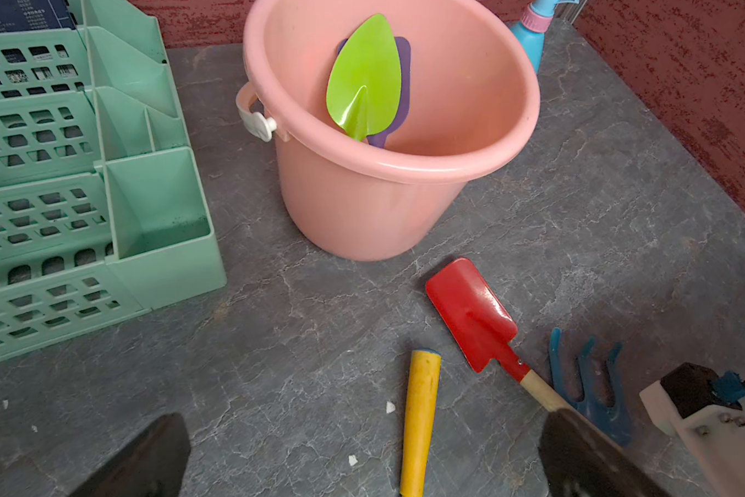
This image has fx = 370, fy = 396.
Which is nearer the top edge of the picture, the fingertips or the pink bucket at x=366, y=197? The pink bucket at x=366, y=197 is nearer the top of the picture than the fingertips.
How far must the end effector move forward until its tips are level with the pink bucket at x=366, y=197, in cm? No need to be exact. It's 18 cm.
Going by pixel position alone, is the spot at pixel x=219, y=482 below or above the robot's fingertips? The spot at pixel x=219, y=482 appears below the robot's fingertips in the picture.
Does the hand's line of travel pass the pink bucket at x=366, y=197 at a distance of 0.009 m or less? no
